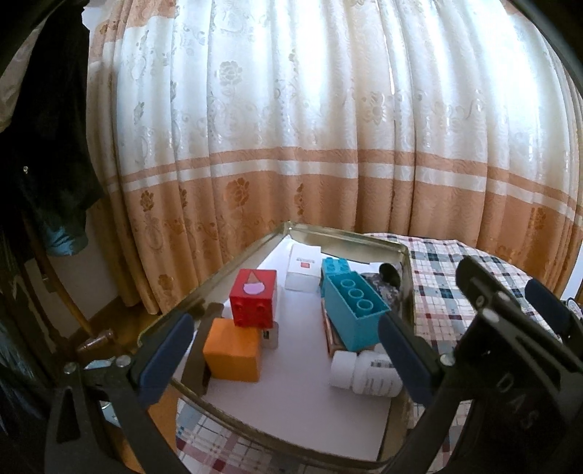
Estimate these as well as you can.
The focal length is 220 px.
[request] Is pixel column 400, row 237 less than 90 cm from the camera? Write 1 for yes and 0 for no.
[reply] 1
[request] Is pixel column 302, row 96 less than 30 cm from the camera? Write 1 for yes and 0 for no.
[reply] 0
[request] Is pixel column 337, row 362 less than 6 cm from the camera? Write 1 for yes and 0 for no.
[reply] 0
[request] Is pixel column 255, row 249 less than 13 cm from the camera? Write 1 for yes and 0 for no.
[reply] 0
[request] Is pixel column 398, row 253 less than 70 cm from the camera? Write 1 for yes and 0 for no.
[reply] 1
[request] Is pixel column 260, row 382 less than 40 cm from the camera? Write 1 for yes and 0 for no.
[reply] 1
